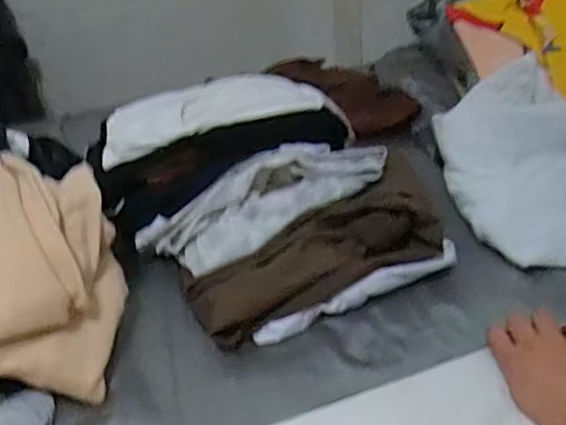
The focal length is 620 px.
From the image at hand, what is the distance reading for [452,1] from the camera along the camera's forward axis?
0.975 metres

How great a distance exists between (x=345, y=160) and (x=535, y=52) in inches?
12.49

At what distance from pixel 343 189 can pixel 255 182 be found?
9.8 centimetres

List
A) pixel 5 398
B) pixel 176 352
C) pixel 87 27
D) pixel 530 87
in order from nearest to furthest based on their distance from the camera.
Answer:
pixel 5 398 < pixel 176 352 < pixel 530 87 < pixel 87 27

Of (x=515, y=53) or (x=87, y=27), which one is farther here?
(x=87, y=27)

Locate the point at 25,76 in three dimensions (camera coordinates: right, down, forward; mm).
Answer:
(-557, -293, 1315)

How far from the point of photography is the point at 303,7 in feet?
4.810

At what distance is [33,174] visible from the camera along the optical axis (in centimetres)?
64.1

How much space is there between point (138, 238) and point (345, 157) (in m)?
0.264

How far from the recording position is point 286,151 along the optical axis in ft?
2.405

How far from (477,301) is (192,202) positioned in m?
0.333

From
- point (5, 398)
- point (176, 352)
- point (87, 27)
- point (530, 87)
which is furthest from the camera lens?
point (87, 27)

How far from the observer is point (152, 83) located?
161.0 cm

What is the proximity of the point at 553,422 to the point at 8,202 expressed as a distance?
531 mm

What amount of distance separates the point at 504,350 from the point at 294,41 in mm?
1074

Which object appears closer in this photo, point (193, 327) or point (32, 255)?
point (32, 255)

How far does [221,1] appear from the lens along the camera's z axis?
149.7 centimetres

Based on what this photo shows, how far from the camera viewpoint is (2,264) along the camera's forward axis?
22.14 inches

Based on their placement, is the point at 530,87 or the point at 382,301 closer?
the point at 382,301

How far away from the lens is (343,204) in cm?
70.4

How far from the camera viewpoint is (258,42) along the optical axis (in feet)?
4.970

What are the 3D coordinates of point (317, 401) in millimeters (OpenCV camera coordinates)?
(31, 174, 574)

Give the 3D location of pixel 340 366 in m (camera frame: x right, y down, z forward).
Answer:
(0.055, 0.149, 0.605)
